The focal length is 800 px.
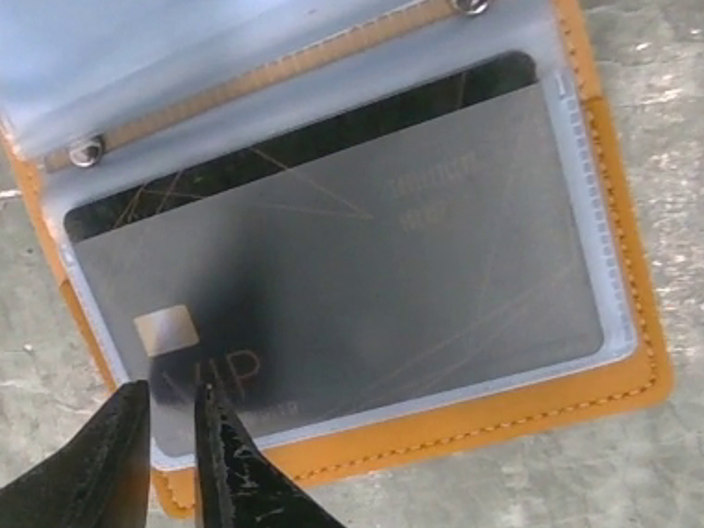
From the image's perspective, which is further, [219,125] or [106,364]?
[106,364]

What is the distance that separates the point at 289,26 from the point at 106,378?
8.1 centimetres

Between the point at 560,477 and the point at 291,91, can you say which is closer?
the point at 291,91

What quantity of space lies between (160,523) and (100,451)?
0.081 meters

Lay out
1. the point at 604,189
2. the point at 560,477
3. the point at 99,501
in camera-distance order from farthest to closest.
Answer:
the point at 560,477, the point at 604,189, the point at 99,501

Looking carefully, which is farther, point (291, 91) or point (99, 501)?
point (291, 91)

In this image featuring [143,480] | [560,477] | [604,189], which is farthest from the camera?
[560,477]

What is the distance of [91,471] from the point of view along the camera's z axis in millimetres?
93

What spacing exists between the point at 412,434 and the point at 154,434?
0.051 m

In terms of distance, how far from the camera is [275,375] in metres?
0.152

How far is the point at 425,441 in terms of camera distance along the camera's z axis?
0.162 meters

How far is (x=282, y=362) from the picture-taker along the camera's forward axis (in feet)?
0.494

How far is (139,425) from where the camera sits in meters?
0.118

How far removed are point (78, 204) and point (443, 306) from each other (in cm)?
6.9

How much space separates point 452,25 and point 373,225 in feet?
0.114

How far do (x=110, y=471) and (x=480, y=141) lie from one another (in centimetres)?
8.1

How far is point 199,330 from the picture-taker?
5.86 inches

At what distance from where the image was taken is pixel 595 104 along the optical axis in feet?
0.481

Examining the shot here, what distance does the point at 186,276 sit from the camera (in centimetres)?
14.6

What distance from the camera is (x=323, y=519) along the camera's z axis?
85mm

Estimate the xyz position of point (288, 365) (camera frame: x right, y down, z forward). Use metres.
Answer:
(-0.012, 0.019, 0.151)

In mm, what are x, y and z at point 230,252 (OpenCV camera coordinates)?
(-22, -2, 144)

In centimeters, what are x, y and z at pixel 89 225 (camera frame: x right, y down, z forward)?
(-4.9, -0.7, 14.4)
